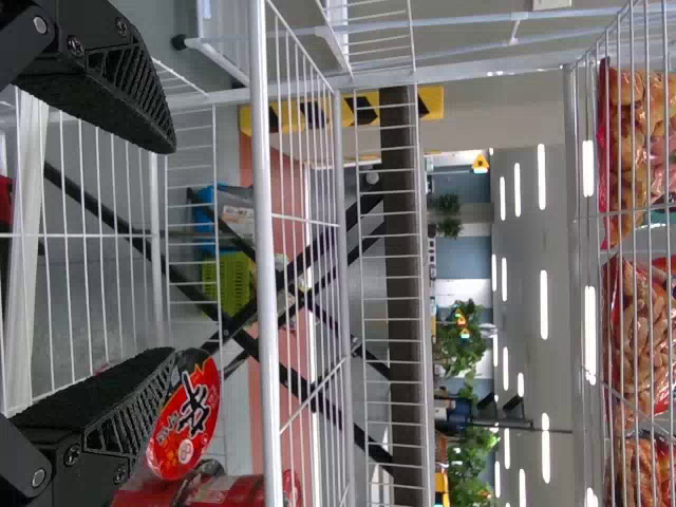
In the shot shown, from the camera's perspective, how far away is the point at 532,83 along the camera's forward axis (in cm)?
137.8
